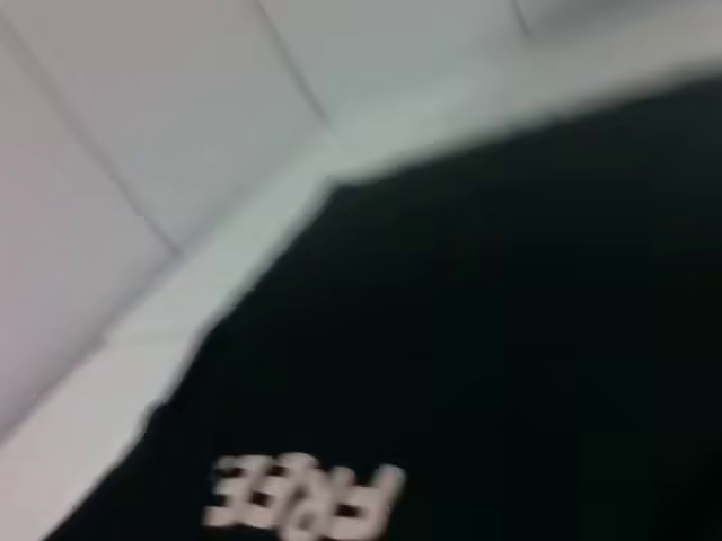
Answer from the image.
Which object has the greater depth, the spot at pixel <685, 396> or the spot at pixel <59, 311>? spot at pixel <59, 311>
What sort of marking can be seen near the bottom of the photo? Pale, blocky capital letters
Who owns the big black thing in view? The photo can't tell me who owns it.
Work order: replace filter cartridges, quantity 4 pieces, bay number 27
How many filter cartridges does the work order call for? The work order calls for 4 pieces.
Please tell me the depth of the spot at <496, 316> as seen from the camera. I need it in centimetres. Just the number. 49.4
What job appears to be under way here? The view is too blurry and close up to tell what task is going on.
